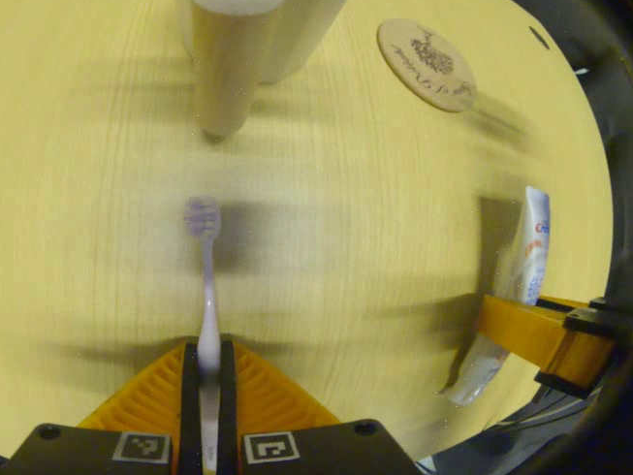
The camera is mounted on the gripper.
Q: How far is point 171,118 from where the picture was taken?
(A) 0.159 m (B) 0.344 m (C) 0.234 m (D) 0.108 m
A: D
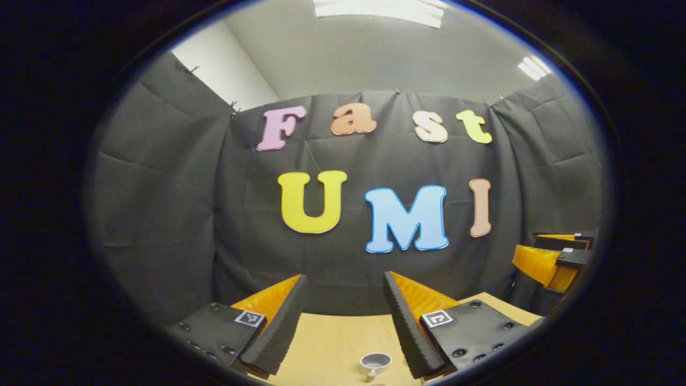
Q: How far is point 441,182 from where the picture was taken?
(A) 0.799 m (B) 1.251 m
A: A
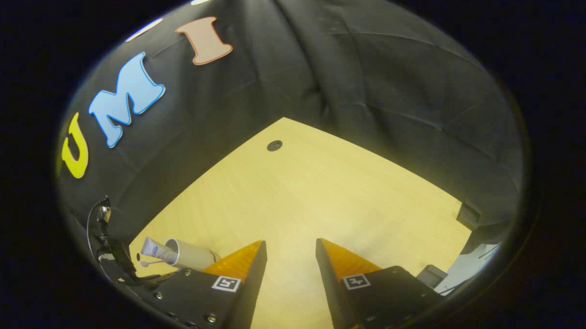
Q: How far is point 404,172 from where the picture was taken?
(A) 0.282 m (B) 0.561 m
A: A
